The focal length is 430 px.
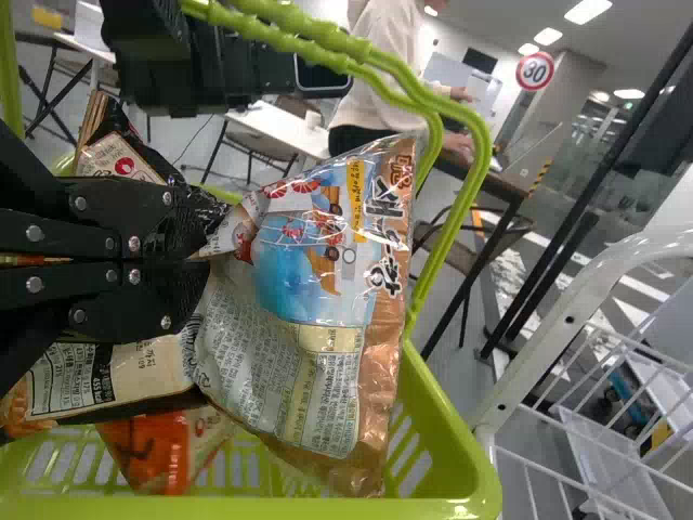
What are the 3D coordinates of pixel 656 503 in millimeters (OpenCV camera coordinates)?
(1149, 928, 1596)

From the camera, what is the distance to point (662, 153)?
1.620 m

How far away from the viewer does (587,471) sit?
5.412 feet

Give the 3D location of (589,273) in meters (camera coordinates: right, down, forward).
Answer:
(0.135, 0.009, 0.241)

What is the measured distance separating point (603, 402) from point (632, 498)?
80.0cm

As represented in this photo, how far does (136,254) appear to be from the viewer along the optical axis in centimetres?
12.9

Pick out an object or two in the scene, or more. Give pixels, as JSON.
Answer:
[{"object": "orange-red bag", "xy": [164, 444]}, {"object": "blue-and-brown snack bag", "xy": [314, 314]}, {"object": "beige bag", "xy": [104, 374]}]

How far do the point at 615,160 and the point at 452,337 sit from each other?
1144 mm

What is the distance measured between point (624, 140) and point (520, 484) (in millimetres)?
1420

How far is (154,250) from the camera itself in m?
0.139

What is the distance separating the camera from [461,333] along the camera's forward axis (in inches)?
89.30

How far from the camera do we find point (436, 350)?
2138 mm

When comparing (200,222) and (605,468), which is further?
(605,468)

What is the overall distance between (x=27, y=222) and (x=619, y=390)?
107.14 inches

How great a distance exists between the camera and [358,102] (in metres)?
1.474

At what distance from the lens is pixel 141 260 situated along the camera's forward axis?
0.134m

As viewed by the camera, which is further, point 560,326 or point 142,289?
point 560,326

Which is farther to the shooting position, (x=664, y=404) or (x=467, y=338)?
(x=467, y=338)
